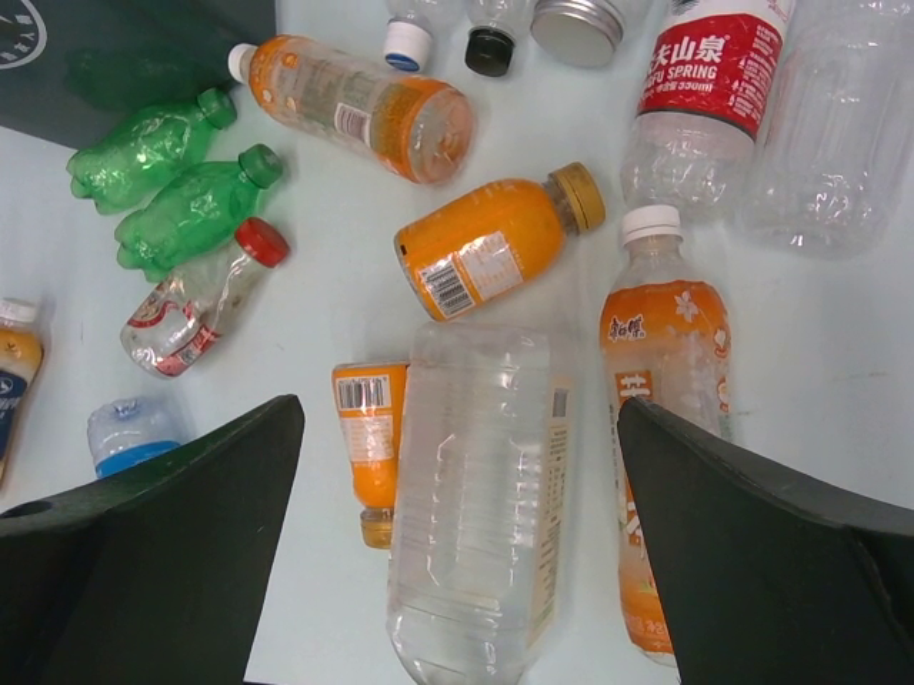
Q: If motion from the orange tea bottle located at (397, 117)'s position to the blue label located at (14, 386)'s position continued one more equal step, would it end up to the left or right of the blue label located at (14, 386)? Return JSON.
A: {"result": "left"}
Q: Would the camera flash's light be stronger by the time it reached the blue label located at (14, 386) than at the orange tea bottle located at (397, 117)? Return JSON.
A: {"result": "no"}
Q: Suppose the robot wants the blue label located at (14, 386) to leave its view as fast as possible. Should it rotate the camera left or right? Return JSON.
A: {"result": "right"}
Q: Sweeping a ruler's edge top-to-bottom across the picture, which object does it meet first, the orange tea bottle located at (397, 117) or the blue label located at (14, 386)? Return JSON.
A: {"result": "the orange tea bottle"}
